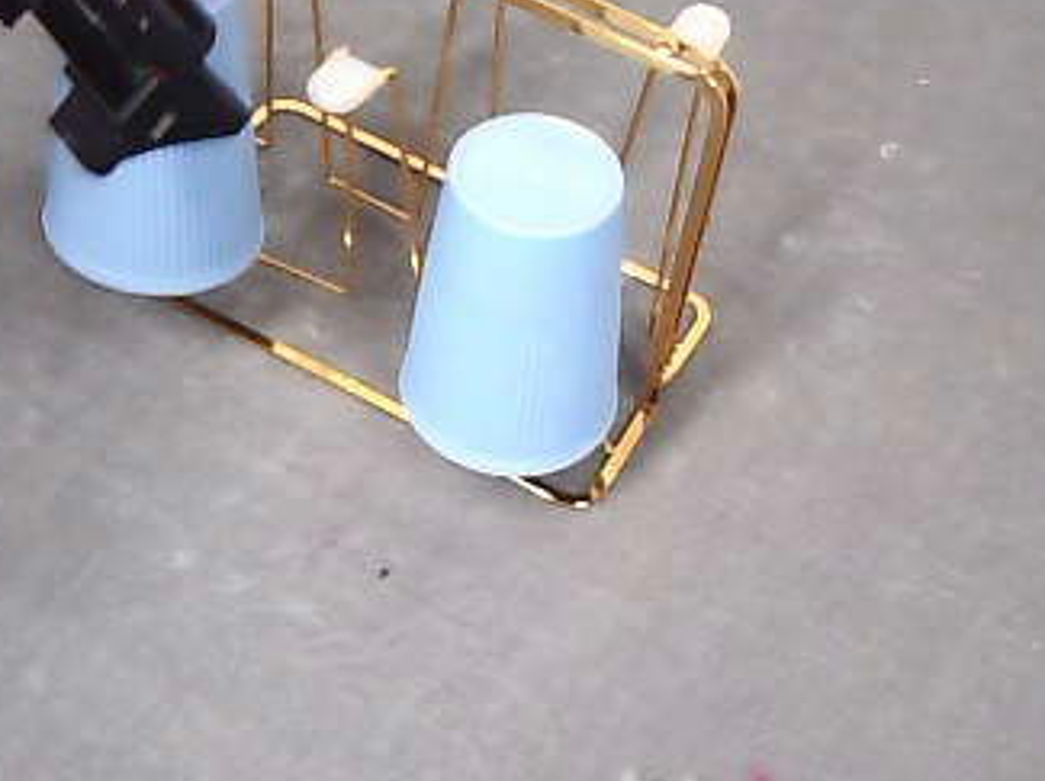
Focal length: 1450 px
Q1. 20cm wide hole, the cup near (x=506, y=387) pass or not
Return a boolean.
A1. true

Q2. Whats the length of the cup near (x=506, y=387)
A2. 12.5cm

